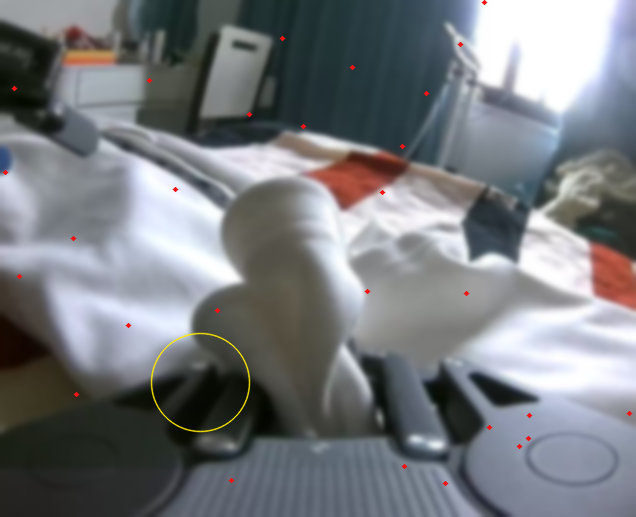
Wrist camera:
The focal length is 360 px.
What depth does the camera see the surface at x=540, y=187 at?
1.23 m

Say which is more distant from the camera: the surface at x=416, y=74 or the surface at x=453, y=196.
The surface at x=416, y=74

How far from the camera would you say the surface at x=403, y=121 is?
1.51 m

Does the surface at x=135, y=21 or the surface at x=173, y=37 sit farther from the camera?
The surface at x=173, y=37

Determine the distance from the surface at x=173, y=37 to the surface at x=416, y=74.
1.14 m

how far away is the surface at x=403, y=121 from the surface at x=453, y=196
1.14 m

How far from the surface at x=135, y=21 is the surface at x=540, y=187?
1.83 m

